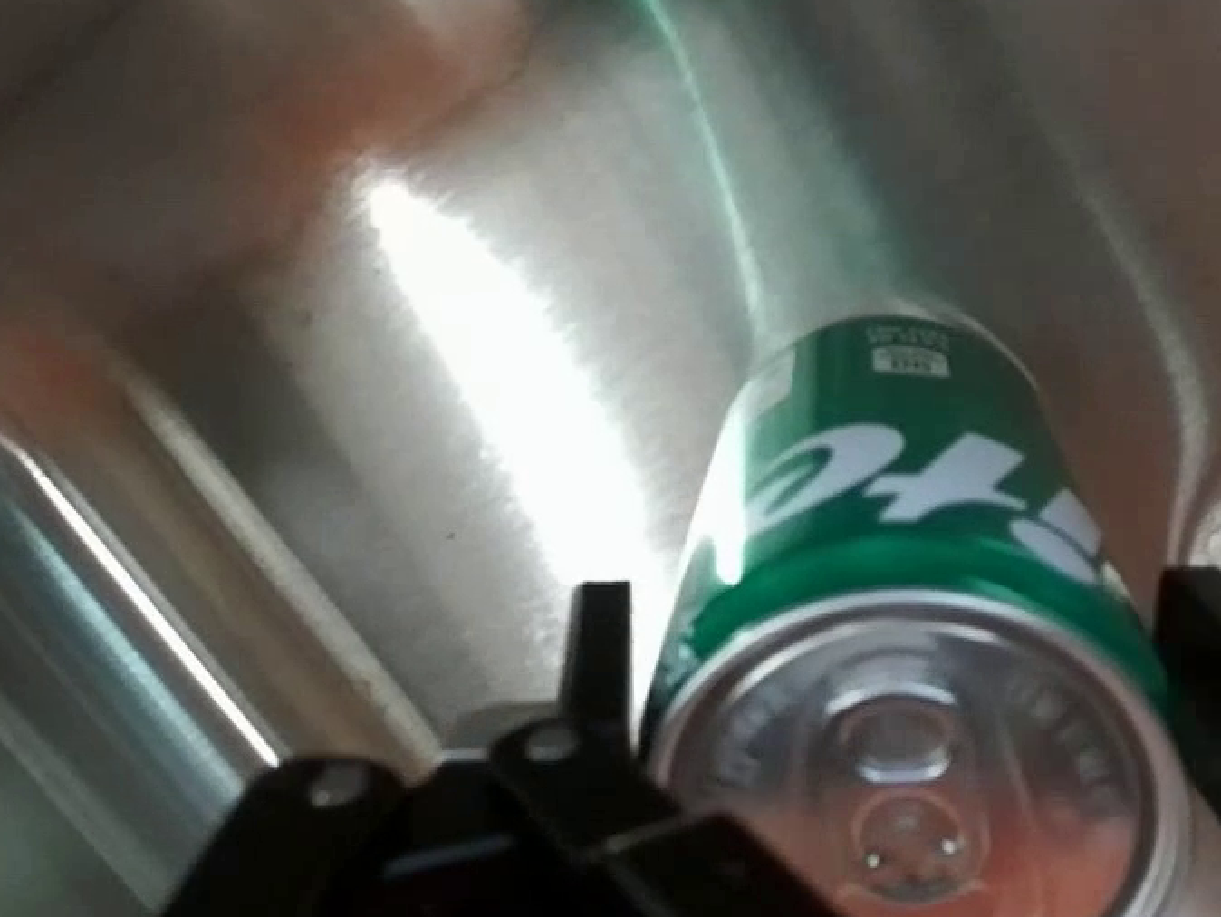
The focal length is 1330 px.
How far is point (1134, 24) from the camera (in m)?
0.19
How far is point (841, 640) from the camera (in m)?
0.13
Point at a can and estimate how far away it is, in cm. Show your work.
Position in the image: (906, 700)
Edges: (669, 629), (1140, 621)
Apparent span = √((1140 − 669)² + (629 − 621)²) = 471 px
Actual span ≈ 4.6 cm
Depth = focal length × actual span / apparent span = 1330 × 4.6 / 471 = 13.0 cm
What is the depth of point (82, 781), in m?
0.22
